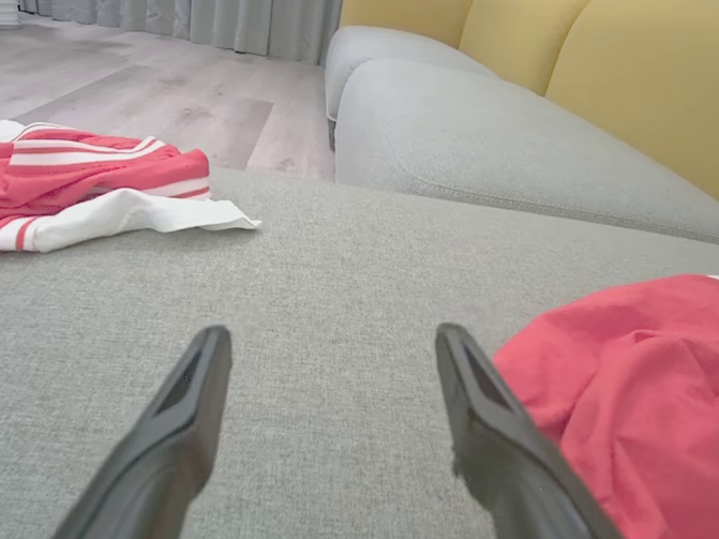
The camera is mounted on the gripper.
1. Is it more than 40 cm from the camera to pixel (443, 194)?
yes
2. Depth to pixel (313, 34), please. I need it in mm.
3593 mm from the camera.
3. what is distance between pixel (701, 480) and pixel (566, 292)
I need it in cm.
Straight line: 17.1 cm.
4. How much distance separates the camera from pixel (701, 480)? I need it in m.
Close to 0.181 m.
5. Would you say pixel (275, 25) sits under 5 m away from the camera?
yes
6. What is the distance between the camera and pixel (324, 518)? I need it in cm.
17.7 cm from the camera.
